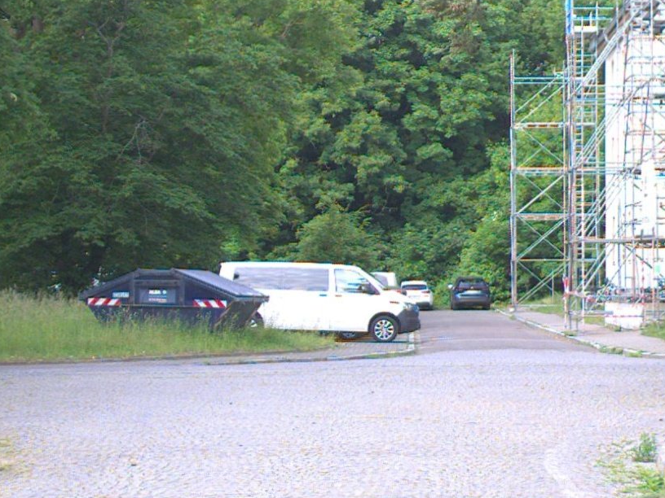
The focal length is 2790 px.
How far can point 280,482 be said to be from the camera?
70.9ft

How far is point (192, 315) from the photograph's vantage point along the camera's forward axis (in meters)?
56.2

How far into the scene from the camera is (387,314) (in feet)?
229

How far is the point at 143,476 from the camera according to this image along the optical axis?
22.6 metres

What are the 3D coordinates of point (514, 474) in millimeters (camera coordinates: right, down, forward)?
(1465, 1806, 22386)

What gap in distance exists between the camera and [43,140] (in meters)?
74.7

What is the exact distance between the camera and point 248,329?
2210 inches

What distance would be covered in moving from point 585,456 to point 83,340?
29503mm

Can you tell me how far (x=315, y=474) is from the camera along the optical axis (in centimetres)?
2231

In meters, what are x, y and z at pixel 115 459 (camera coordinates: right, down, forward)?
(-1.90, 1.84, 24.52)

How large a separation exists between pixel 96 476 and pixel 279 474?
1.54m

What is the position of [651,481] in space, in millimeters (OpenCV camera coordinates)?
(2545, 1847, 22200)

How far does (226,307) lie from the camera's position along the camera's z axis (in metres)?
56.2

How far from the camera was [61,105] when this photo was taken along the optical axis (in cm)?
7396
